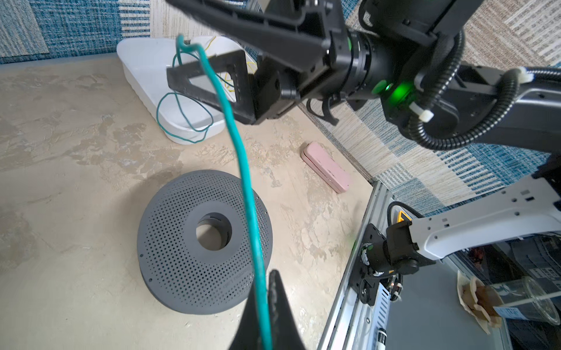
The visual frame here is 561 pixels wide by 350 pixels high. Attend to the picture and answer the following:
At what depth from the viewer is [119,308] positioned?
263 millimetres

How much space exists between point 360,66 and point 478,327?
33.34 inches

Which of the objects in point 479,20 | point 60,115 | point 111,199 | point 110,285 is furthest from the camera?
point 479,20

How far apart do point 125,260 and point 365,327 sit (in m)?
0.471

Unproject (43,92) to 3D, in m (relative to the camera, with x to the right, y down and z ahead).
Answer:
(-0.398, -0.127, 0.346)

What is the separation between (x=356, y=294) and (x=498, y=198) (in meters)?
0.308

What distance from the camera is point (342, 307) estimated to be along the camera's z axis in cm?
41.6

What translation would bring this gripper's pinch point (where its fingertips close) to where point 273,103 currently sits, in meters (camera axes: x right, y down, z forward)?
(0.004, -0.102, 0.068)

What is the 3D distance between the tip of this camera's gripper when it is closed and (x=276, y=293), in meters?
0.019

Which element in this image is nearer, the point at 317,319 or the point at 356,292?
the point at 317,319

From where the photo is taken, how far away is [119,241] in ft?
0.975

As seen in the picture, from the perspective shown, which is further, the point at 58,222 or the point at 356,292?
the point at 356,292

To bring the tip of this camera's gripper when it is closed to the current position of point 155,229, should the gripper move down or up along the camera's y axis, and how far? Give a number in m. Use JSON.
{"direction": "down", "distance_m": 0.026}

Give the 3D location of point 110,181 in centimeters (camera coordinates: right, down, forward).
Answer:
(-26.4, 2.0, 32.9)

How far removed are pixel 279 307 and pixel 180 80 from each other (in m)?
0.169

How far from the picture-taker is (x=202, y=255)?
0.914 feet

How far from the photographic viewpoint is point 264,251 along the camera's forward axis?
1.057 ft

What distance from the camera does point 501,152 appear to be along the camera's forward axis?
0.504 m

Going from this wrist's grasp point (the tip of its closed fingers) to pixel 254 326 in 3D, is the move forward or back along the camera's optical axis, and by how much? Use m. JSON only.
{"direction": "back", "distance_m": 0.031}

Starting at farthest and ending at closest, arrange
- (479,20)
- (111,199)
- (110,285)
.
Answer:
(479,20), (111,199), (110,285)

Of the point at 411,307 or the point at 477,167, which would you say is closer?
the point at 411,307

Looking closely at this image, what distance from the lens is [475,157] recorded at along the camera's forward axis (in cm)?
53.7

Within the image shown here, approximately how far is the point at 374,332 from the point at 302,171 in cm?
37.3

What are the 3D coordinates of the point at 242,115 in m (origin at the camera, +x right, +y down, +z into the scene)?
(-0.025, -0.048, 0.186)

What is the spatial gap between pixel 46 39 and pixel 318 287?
0.711 metres

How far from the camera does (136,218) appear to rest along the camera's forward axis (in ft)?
1.054

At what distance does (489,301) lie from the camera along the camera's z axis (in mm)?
563
